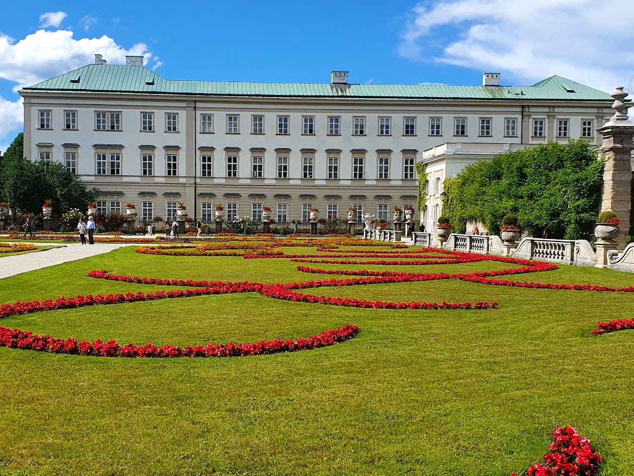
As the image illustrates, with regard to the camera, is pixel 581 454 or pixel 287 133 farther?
pixel 287 133

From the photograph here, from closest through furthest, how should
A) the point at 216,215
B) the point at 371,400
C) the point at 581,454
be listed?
the point at 581,454 → the point at 371,400 → the point at 216,215

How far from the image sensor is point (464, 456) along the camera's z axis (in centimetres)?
389

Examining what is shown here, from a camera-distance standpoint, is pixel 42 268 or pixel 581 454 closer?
pixel 581 454

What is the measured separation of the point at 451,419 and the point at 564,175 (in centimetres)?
2127

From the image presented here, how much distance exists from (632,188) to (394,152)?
32095mm

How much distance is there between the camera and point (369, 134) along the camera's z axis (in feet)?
180

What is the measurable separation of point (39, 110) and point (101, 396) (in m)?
52.1

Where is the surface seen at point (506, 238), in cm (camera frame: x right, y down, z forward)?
(698, 2, 2334)

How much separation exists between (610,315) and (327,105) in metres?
47.1

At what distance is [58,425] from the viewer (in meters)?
4.21

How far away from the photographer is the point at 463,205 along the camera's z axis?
111ft

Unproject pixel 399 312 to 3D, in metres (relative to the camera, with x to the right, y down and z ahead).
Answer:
(1.22, 1.10, 9.27)

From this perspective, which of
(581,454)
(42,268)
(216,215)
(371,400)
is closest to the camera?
(581,454)

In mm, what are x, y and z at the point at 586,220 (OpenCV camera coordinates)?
(9694, -646, 22956)

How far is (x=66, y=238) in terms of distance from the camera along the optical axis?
116ft

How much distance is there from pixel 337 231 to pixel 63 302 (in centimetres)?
4141

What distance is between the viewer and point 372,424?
4.41 metres

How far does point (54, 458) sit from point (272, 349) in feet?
10.1

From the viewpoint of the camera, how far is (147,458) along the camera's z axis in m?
3.74

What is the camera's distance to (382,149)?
5488 centimetres

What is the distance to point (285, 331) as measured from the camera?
296 inches
